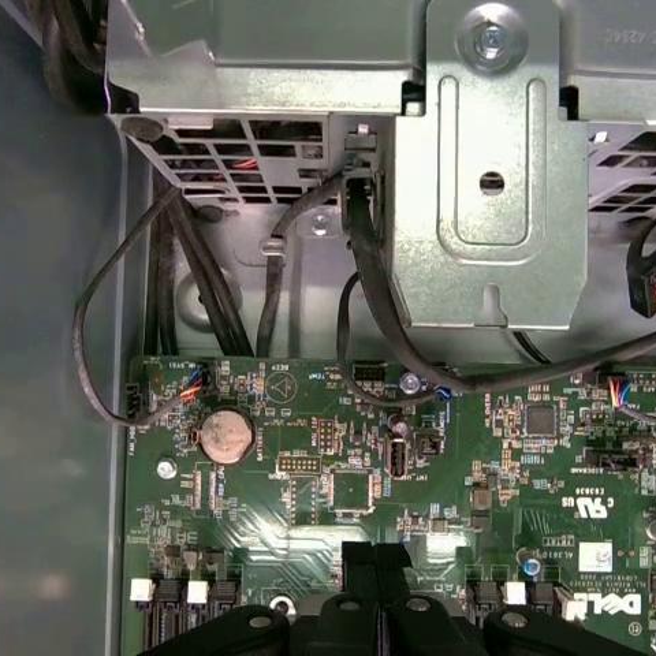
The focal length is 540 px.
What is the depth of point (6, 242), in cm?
13.5
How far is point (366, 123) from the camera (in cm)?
14.0
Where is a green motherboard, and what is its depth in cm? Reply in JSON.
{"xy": [487, 481], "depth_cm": 21.1}
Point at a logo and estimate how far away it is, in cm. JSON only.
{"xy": [602, 604], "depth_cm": 20.9}
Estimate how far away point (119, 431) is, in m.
0.21
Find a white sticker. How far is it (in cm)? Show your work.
Location: (596, 554)
Opposite edges: (578, 557), (612, 557)
Span in pixels = 612 - 578 = 34 px
True span ≈ 1.4 cm
Distance = focal length * true span / span in pixels = 540 * 1.4 / 34 = 22.2 cm
